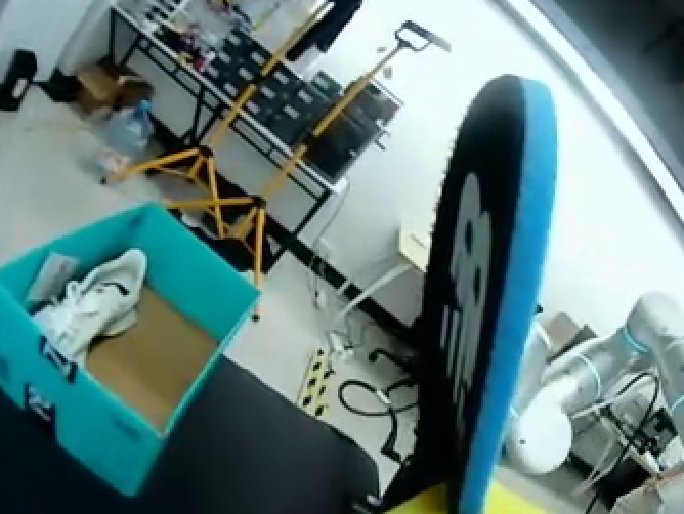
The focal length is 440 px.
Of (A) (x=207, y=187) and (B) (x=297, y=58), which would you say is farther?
(A) (x=207, y=187)

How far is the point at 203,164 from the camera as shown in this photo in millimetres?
2830

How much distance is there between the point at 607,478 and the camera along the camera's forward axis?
3.684 meters

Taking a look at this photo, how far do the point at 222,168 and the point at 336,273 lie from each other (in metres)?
1.300

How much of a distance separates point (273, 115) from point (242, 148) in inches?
23.84

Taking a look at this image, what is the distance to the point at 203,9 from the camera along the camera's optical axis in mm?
3139

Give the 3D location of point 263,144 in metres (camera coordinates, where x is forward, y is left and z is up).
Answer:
(3.346, 0.659, 0.897)

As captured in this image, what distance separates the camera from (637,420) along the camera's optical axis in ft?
11.712

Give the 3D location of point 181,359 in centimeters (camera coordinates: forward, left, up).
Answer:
(72.0, 29.4, -16.6)

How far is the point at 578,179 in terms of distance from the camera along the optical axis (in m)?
3.132

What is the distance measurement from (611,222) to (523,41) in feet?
5.678

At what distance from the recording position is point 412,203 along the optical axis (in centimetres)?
329.8

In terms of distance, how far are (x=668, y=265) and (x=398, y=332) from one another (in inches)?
104.72

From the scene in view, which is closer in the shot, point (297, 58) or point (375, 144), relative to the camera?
point (297, 58)

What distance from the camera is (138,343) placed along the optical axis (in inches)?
26.72

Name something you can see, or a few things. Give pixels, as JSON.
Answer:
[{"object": "insole", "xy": [484, 318]}]

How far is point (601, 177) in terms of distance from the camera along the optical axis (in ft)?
10.194
